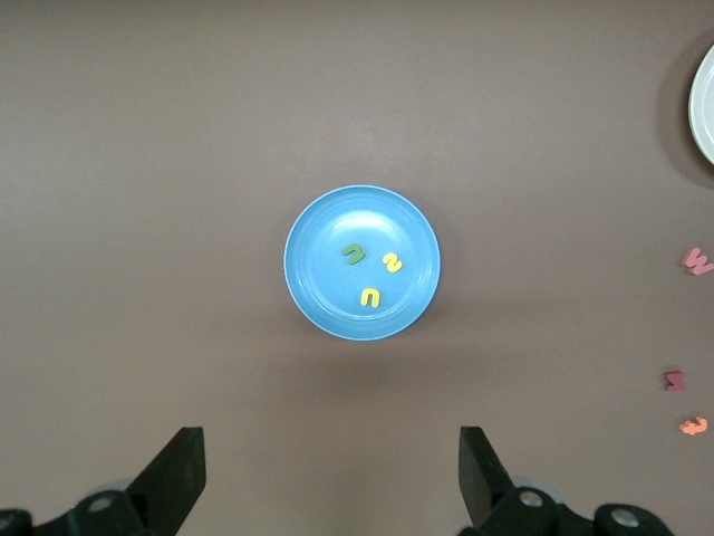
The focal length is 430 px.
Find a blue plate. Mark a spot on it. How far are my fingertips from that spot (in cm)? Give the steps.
Where the fingertips would meet: at (333, 436), depth ≈ 16.4 cm
Blue plate: at (360, 293), depth ≈ 56.7 cm
Forward = object depth − fingertip depth = 56.7 − 16.4 = 40.3 cm
Right of the fingertips ≈ 1.1 cm
Down from the fingertips ≈ -3.6 cm
Distance = √(forward² + right² + down²) = √(40.3² + 1.1² + (-3.6)²) = 40.5 cm
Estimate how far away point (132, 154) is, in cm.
56.8
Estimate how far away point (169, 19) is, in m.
0.54
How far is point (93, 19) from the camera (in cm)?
54.8
